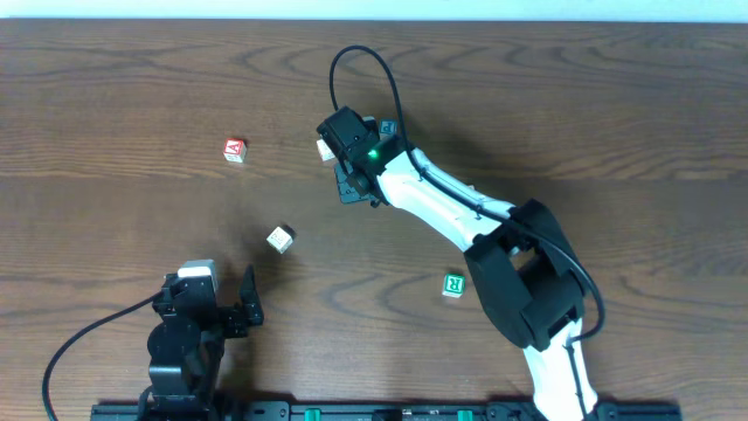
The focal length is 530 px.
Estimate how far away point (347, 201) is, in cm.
83.2
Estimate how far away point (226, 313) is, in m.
0.703
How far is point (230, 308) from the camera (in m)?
0.699
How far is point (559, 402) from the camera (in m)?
0.625
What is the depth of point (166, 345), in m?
0.586
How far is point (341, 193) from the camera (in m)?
0.832
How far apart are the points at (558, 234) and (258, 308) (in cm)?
41.5
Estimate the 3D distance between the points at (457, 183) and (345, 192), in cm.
28.8
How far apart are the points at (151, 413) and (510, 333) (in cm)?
42.0
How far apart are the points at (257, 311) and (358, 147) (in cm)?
26.4
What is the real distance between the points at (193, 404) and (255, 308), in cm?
15.3
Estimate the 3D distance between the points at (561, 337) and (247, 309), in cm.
40.9
